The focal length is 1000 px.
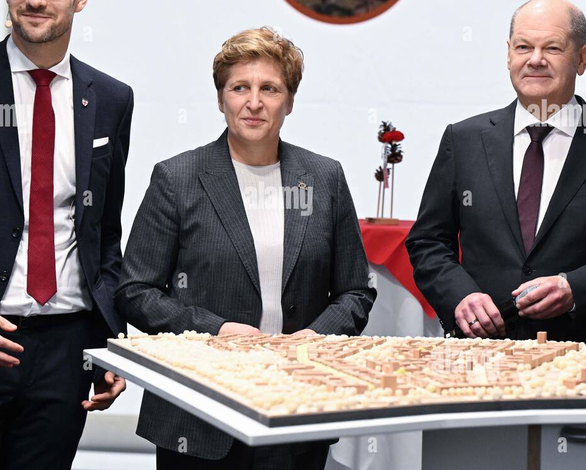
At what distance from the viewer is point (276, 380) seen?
7.14 ft

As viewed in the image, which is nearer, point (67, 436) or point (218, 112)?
point (67, 436)

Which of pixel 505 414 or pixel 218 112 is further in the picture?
pixel 218 112

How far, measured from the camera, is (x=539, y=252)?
10.3 ft

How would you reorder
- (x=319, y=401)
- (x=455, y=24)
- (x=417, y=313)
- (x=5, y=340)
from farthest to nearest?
1. (x=455, y=24)
2. (x=417, y=313)
3. (x=5, y=340)
4. (x=319, y=401)

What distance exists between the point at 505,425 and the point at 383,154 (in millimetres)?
2800

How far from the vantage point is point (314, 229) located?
9.77 feet

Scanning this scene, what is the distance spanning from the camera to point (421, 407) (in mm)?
2079

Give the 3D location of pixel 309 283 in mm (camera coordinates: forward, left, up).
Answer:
(2949, -47, -141)

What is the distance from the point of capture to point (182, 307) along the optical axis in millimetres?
2866

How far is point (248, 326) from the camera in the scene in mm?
2813

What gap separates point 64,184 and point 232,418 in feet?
3.95

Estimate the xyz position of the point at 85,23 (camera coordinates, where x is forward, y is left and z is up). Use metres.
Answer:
(5.39, 1.12, 1.14)

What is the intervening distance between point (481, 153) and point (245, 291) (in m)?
0.95

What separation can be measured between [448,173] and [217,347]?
44.7 inches

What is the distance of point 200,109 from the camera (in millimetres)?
5388

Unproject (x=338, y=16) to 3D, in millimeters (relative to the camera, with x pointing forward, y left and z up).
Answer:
(5387, -247, 1175)

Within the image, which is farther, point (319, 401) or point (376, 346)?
point (376, 346)

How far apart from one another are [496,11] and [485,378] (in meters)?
3.51

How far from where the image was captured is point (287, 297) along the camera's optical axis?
2913 mm

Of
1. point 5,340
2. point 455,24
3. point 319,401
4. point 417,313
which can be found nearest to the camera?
point 319,401

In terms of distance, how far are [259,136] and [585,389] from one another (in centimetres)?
120

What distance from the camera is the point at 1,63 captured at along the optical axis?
2.94 meters
